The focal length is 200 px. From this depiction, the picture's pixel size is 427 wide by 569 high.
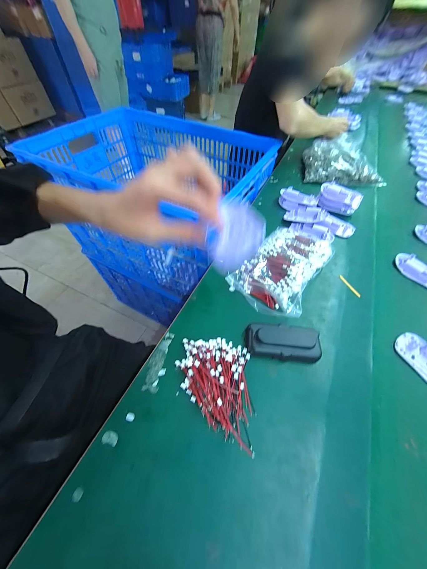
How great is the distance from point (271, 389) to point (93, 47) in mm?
2022

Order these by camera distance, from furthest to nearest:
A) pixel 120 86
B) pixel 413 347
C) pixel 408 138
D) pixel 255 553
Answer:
pixel 120 86 → pixel 408 138 → pixel 413 347 → pixel 255 553

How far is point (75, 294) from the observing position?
1194 millimetres

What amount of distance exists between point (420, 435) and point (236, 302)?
0.287m

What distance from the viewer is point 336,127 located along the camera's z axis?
0.640 metres

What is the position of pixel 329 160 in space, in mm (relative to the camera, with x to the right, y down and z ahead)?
(336, -360, 579)

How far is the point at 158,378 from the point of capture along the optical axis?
0.938 ft

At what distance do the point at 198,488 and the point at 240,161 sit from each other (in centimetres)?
84.3

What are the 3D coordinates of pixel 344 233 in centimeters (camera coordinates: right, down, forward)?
(29.8, -11.6, 45.5)

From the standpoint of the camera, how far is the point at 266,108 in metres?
0.628

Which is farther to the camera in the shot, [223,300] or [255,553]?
[223,300]

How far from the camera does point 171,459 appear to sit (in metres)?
0.235

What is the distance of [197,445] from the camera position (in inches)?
9.49

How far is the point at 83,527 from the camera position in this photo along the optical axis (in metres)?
0.205

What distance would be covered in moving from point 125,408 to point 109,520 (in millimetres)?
99

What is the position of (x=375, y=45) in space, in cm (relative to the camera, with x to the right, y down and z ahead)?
(97.3, -143.4, 119.7)

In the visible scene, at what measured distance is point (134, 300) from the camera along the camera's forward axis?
106.1cm

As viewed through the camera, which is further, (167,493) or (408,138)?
(408,138)

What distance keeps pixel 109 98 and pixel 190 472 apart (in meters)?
2.047

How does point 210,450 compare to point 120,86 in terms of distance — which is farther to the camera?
point 120,86

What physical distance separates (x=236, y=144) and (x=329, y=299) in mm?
594

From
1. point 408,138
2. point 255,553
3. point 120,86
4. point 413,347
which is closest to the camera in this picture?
point 255,553

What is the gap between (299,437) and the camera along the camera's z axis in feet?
0.803
